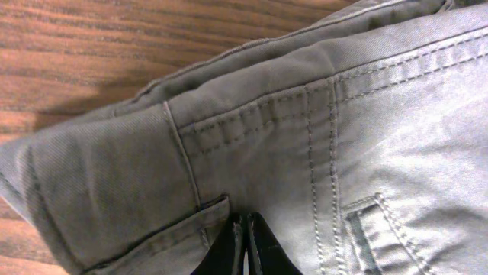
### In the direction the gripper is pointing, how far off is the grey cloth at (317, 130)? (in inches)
1.0 in.

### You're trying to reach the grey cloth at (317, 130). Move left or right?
Right.

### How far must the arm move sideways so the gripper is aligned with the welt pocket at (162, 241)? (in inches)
1.3 in to the left.

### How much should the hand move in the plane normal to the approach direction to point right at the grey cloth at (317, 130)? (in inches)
1.2 in to the right, 1.1 in up.

